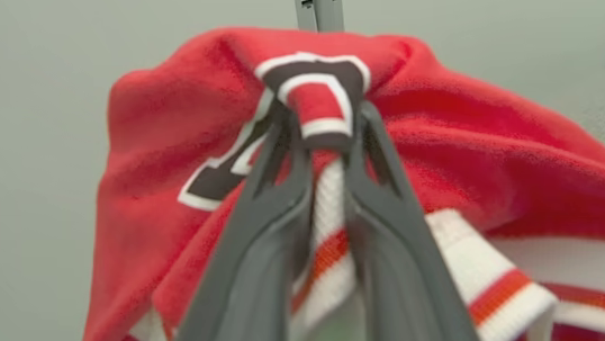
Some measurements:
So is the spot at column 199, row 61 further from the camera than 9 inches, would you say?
no
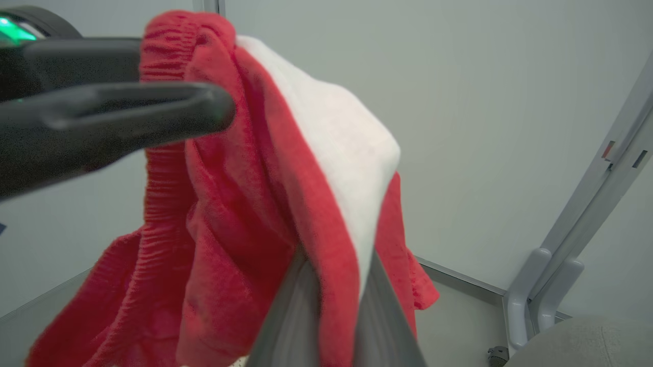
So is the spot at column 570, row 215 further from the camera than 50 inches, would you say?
no
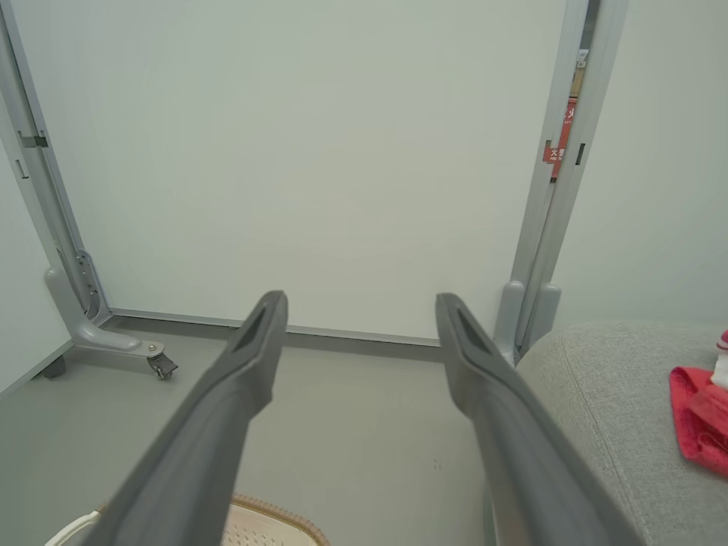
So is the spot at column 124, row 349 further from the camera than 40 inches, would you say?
no
